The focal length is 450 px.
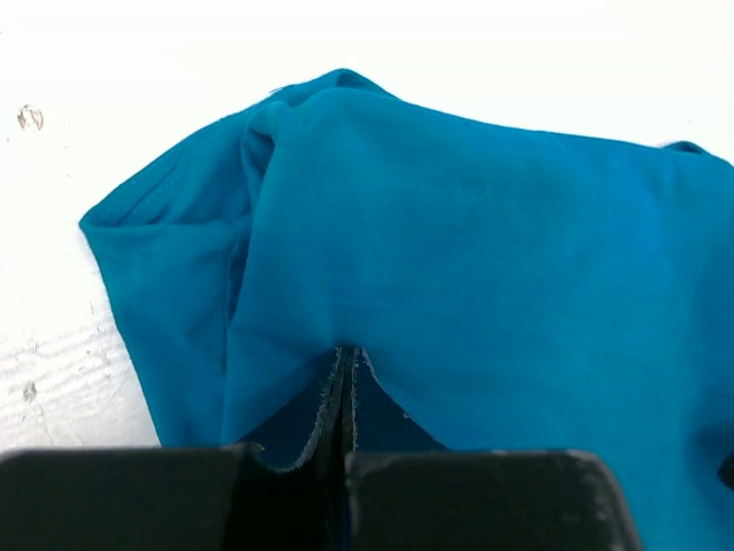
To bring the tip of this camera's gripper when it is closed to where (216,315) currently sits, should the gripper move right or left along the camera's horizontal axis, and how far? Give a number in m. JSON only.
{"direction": "left", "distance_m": 0.041}

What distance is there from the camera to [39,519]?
0.100 feet

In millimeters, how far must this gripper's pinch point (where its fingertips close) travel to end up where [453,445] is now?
46

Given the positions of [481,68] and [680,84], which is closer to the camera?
[481,68]

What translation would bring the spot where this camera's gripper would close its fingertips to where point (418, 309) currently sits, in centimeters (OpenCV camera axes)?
(2.3, -1.4, 0.1)

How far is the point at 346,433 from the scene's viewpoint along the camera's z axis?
8.1 centimetres

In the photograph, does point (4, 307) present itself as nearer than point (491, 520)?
No

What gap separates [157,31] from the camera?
0.475 feet

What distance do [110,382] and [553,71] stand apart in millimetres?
201

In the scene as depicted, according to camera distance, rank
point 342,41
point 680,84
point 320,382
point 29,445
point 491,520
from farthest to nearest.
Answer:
point 680,84
point 342,41
point 29,445
point 320,382
point 491,520

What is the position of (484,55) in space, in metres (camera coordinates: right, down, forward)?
(0.044, -0.089, 0.176)

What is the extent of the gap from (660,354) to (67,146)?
0.712 ft

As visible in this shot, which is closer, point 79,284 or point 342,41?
point 79,284

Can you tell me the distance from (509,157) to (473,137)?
0.049 feet

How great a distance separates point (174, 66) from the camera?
0.478 feet

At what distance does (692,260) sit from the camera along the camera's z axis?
0.573 ft

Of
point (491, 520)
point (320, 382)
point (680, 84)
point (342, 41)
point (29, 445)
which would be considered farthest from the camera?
point (680, 84)

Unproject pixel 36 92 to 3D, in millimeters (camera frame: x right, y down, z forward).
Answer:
(-103, -57, 135)

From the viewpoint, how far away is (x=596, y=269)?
0.540 ft

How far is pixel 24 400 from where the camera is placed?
0.427ft

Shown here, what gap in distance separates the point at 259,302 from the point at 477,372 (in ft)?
0.249

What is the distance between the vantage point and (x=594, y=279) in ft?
0.538

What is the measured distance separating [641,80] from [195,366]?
21.7 centimetres

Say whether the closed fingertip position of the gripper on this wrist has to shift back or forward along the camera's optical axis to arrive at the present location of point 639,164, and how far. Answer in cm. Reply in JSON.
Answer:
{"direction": "forward", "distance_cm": 2.6}

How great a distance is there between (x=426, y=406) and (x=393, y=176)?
0.252 feet

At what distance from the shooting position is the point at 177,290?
0.441 feet

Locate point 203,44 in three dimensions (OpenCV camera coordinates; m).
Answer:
(-0.057, -0.079, 0.148)
